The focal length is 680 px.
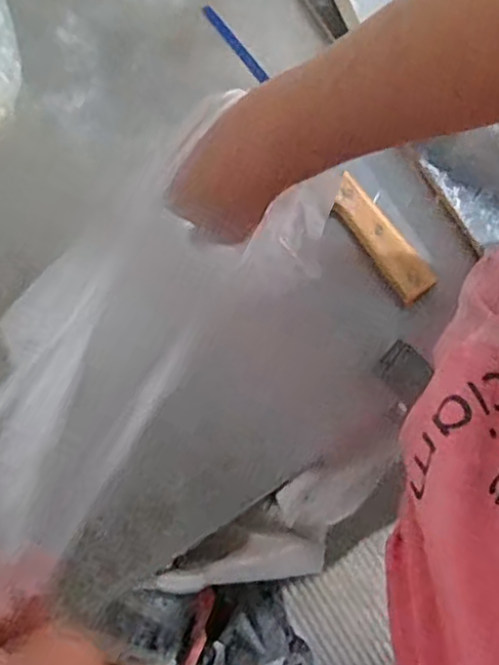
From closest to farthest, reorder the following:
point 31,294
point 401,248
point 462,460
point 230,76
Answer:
point 462,460
point 31,294
point 401,248
point 230,76

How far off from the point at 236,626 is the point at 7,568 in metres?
0.934

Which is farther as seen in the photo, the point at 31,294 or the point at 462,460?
the point at 31,294

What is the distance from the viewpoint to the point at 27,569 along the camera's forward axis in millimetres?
305

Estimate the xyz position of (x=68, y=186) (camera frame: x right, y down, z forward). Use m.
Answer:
(-0.159, -0.130, 0.606)

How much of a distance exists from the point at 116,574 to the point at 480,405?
37.7cm

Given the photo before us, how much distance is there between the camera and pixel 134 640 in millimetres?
1056

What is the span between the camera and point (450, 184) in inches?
21.33

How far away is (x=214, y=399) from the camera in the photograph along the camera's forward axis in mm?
527

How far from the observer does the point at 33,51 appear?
0.624 m

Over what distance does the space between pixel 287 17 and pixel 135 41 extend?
0.464 feet

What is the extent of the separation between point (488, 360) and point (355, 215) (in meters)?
0.299

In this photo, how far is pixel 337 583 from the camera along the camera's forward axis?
4.288 feet

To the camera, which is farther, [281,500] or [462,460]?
[281,500]

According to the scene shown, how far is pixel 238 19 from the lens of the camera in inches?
23.44

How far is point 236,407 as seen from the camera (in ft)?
1.744

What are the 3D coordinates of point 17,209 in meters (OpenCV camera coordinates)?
(-0.200, -0.110, 0.606)

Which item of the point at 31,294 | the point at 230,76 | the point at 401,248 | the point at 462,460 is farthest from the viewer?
the point at 230,76

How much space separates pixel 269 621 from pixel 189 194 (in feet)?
3.168

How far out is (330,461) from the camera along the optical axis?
56.1cm

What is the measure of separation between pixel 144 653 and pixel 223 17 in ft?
2.883

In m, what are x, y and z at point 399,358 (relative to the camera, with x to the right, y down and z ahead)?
(0.102, 0.016, 0.459)
